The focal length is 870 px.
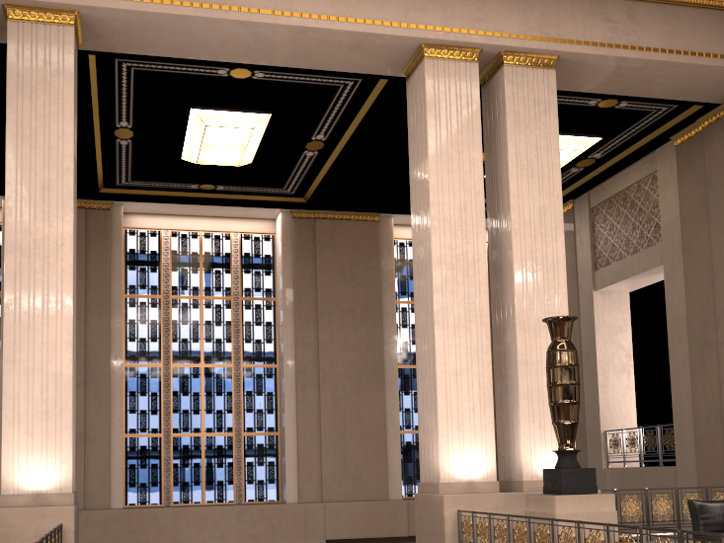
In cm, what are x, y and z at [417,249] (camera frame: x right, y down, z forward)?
(68, -26, 1092)

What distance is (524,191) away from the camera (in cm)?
1093

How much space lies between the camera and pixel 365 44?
1094 centimetres

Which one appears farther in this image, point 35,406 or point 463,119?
point 463,119

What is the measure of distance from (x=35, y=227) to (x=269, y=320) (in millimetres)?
8270

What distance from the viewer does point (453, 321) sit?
33.8 ft

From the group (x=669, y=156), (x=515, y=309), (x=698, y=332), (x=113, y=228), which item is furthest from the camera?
(x=113, y=228)

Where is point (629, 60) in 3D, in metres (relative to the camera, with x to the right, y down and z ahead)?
(3.38, -2.63, 11.65)

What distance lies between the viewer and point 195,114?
12.8 metres

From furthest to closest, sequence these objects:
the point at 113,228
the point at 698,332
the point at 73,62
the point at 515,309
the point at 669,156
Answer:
the point at 113,228
the point at 669,156
the point at 698,332
the point at 515,309
the point at 73,62

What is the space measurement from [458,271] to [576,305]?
7.08 meters

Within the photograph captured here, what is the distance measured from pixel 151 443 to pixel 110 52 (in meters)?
7.91

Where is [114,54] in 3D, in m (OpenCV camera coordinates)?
(-3.02, -2.61, 10.89)

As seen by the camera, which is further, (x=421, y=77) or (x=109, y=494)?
(x=109, y=494)

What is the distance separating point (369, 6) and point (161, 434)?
29.8 feet

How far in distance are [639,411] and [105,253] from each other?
1168 centimetres

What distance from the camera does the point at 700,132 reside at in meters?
13.7

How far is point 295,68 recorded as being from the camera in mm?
11448

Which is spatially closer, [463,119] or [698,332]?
[463,119]

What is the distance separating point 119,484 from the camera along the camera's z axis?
49.8 ft

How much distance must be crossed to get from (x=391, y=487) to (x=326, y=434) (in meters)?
1.65

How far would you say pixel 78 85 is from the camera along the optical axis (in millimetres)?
11633

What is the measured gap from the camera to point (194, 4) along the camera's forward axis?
10122 mm
